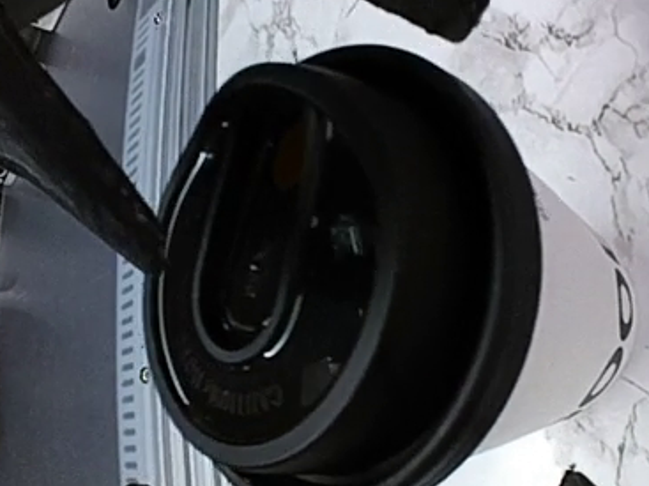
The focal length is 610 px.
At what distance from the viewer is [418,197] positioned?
0.275 feet

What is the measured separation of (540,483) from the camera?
0.18 m

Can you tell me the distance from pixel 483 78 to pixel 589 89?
4.6 cm

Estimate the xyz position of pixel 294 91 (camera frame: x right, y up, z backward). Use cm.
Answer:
(-0.5, 2.5, -9.9)

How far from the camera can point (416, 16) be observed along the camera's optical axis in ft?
0.37

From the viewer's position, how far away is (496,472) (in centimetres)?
19.0

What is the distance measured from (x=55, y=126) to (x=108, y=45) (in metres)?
0.52

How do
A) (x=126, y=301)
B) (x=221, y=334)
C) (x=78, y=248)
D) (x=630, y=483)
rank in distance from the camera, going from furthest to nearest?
1. (x=78, y=248)
2. (x=126, y=301)
3. (x=630, y=483)
4. (x=221, y=334)

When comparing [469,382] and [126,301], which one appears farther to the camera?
[126,301]

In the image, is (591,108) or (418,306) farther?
(591,108)

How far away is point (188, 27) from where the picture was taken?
41.9 cm

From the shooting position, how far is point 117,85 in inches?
19.37

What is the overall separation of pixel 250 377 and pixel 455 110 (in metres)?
0.05

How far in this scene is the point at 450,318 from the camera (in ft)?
0.27

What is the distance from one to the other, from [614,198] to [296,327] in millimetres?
130

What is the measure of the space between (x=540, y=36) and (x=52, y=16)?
69.5 centimetres

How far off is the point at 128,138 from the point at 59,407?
0.749ft

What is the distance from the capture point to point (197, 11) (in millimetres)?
412

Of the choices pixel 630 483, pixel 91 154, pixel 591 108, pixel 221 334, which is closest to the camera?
pixel 91 154

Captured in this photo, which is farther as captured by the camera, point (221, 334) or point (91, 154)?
point (221, 334)

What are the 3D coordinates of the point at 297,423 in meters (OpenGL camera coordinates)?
(-0.004, -0.027, -0.088)

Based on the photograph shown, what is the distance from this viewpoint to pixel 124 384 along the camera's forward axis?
38.4 cm

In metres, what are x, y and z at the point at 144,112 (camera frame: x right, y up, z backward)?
(-0.137, 0.097, -0.440)
